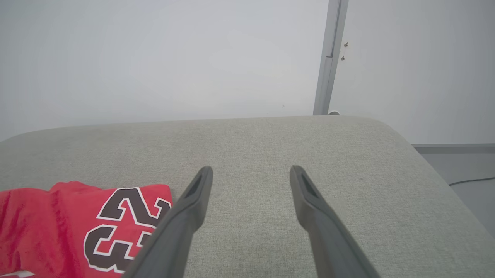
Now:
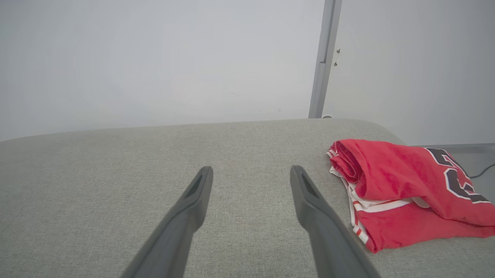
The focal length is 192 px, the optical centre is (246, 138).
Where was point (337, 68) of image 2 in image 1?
[343, 64]
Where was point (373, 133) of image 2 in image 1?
[375, 132]
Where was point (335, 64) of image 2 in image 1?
[342, 58]
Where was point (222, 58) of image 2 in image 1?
[225, 54]
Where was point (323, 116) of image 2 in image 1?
[329, 112]
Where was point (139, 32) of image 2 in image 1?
[144, 29]
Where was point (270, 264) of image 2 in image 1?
[251, 260]
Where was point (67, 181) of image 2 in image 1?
[74, 174]
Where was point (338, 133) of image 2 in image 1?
[338, 131]
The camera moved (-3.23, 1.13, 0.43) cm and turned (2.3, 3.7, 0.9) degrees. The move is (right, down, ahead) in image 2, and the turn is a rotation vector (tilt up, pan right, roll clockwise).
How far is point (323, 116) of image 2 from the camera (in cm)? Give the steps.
Same point in image 1: (329, 112)
Lens distortion: small
With the camera's turn undone = (329, 112) rotated by (-2.3, -3.7, -0.9) degrees = (314, 119)
Disparity in x = 314 − 323 = -9 px, too small to triangulate
Depth by eye ≈ 74.5 cm
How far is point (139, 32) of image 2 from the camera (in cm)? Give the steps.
Same point in image 1: (144, 29)
Lens distortion: small
With the camera's turn undone = (144, 29) rotated by (-2.3, -3.7, -0.9) degrees = (128, 37)
Disparity in x = 128 − 139 = -11 px
Pixels from centre = 128 − 246 = -118 px
Depth = (focal length × move right − pixels from centre × move ahead) / disparity = (192 × (-3.23) − (-118) × 0.43) / (-11) = (-620.16 − (-50.74)) / (-11) = -569.42 / (-11) = 51.8 cm
